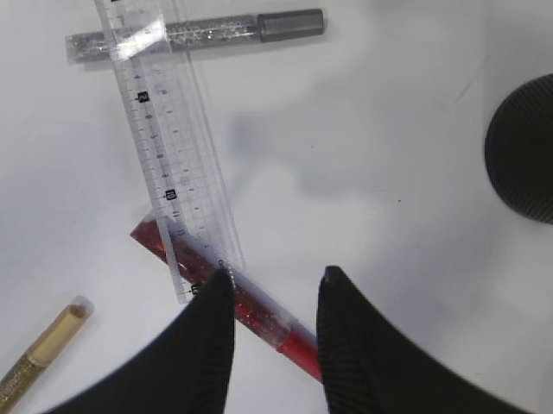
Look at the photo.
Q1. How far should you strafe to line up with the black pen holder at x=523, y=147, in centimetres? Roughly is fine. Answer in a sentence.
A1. The lateral move that lines the hand up with the black pen holder at x=523, y=147 is 13 cm right.

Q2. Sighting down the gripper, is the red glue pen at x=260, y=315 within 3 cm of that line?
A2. No.

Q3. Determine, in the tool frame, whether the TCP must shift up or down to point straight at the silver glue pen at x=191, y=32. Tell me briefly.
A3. Shift up.

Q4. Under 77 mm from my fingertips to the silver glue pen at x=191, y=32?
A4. No.

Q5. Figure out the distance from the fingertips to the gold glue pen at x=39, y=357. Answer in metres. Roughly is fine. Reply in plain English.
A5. Straight-line range from the fingertips to the gold glue pen at x=39, y=357: 0.17 m.

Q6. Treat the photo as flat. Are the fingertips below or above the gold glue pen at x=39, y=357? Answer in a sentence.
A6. In the photo, the fingertips are above the gold glue pen at x=39, y=357.

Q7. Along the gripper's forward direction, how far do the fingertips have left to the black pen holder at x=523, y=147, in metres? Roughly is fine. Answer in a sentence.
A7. The axial distance from the jaws to the black pen holder at x=523, y=147 is 0.10 m.

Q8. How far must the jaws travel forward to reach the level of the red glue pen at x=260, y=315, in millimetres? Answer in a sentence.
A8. The gripper's remaining advance to be level with the red glue pen at x=260, y=315 is 77 mm.

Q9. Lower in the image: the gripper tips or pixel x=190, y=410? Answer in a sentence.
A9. In the image, pixel x=190, y=410 appears lower than the gripper tips.

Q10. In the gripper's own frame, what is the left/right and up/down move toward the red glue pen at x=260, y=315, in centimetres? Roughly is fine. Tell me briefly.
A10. It's 1 cm left and 8 cm down.

